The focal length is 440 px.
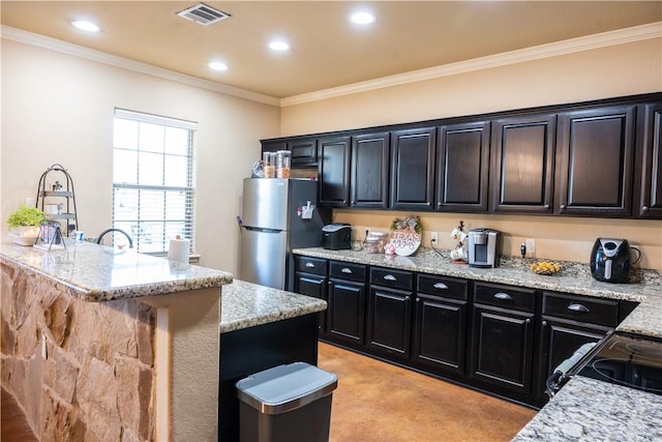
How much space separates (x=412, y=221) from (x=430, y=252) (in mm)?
380

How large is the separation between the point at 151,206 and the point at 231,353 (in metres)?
3.30

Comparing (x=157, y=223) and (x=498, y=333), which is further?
(x=157, y=223)

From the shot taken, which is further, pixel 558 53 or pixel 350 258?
pixel 350 258

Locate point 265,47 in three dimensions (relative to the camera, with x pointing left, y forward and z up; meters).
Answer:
(0.56, 3.71, 1.47)

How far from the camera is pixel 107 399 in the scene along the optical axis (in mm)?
1739

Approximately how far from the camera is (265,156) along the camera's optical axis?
5293 millimetres

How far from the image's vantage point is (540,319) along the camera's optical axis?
9.97 feet

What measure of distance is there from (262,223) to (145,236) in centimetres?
120

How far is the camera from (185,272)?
4.99ft

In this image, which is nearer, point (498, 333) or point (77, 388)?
point (77, 388)

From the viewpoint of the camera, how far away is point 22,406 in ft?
8.94

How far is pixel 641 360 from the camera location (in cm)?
148

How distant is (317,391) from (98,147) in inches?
135

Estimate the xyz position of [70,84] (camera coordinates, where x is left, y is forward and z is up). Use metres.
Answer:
(2.28, 3.83, 1.19)

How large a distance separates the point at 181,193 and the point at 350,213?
73.8 inches

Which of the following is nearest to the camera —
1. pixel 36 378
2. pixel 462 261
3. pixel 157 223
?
pixel 36 378

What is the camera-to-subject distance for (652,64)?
10.2ft

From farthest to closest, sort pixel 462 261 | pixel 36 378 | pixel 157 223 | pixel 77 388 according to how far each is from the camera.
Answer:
pixel 157 223 → pixel 462 261 → pixel 36 378 → pixel 77 388

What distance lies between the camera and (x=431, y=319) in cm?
361

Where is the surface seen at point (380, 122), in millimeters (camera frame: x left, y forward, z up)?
(-522, 4656, 1044)

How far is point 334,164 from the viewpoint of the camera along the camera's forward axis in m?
4.71

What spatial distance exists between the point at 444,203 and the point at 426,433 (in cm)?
189
